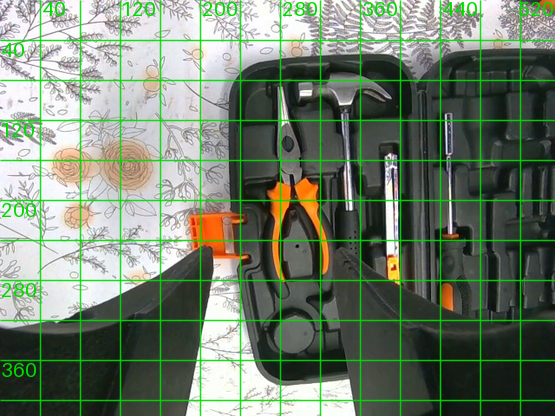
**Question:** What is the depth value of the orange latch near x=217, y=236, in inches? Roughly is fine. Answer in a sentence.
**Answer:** From the viewpoint of this photo, the orange latch near x=217, y=236 is 11 in away.

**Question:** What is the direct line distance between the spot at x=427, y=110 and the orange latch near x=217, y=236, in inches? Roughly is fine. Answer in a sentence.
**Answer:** As the crow flies, the spot at x=427, y=110 to the orange latch near x=217, y=236 is 7 in.

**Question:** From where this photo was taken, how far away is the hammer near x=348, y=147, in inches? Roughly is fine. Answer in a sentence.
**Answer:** From the viewpoint of this photo, the hammer near x=348, y=147 is 10 in away.

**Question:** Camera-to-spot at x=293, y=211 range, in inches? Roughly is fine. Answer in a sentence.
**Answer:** The camera's distance to the spot at x=293, y=211 comes out to 10 in.

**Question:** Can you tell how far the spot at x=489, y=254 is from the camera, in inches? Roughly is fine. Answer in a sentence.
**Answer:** The z-distance from the camera to the spot at x=489, y=254 is 12 in.

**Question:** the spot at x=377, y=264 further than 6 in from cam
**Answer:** yes

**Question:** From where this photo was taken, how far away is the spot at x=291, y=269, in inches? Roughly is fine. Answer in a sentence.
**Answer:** Seen from the camera, the spot at x=291, y=269 lies at a depth of 11 in.

